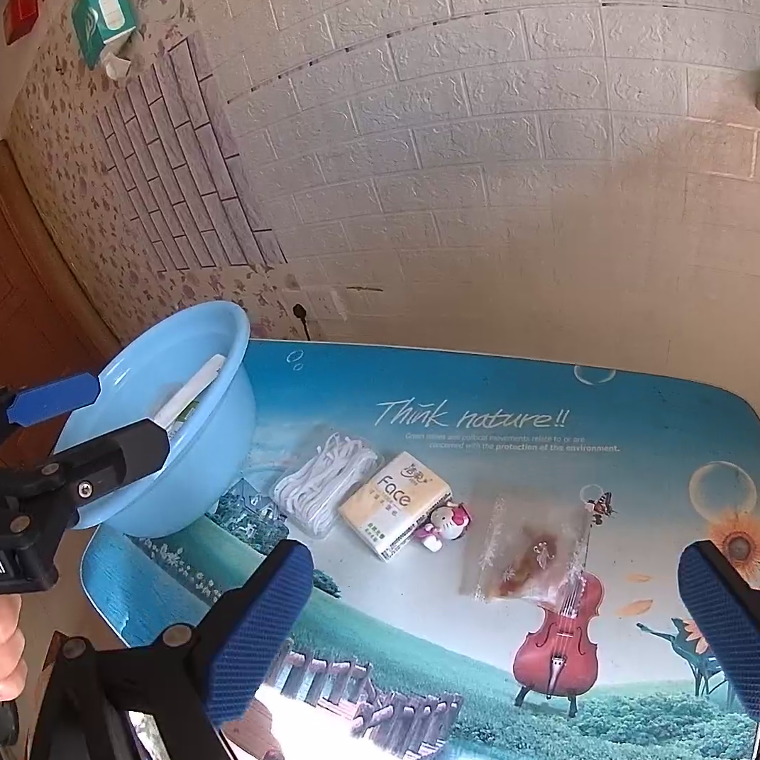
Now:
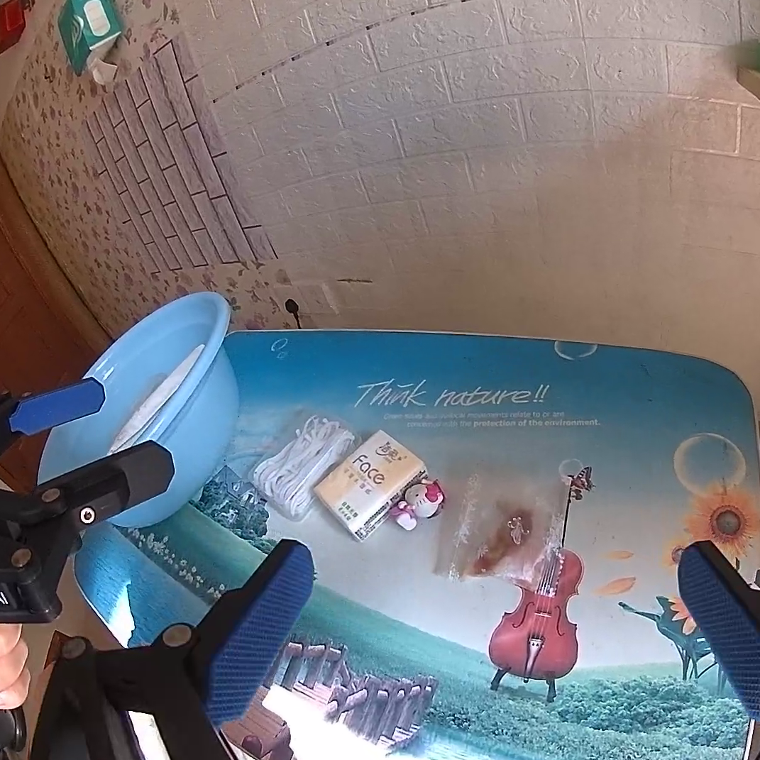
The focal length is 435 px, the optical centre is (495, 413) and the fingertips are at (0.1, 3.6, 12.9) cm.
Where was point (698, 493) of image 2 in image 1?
[712, 519]
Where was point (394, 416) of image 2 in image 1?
[416, 436]
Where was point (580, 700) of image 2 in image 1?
[600, 715]
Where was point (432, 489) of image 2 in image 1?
[458, 513]
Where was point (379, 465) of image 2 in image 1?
[404, 487]
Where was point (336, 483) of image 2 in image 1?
[361, 504]
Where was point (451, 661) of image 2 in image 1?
[477, 679]
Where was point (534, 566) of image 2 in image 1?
[558, 589]
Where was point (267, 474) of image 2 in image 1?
[288, 491]
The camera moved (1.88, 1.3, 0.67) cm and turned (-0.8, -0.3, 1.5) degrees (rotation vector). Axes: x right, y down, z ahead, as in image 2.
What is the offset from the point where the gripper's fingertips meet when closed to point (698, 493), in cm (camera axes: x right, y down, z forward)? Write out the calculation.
Match in image 1: (712, 519)
Lens distortion: too large to triangulate
Depth by eye ≈ 25.4 cm
Right of the camera ≈ 13.0 cm
Down from the camera ≈ 5.1 cm
Offset = (right, down, depth) − fingertips = (13.0, 5.1, 25.4) − (0.1, 3.6, 12.9) = (12.9, 1.5, 12.5) cm
Between the fingers? no
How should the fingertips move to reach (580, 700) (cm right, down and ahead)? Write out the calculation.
Match in image 1: (600, 715)
Lens distortion: too large to triangulate
Depth by eye ≈ 18.7 cm
Right of the camera ≈ 4.4 cm
Down from the camera ≈ 15.0 cm
Offset = (right, down, depth) − fingertips = (4.4, 15.0, 18.7) − (0.1, 3.6, 12.9) = (4.3, 11.4, 5.8) cm
Between the fingers? no
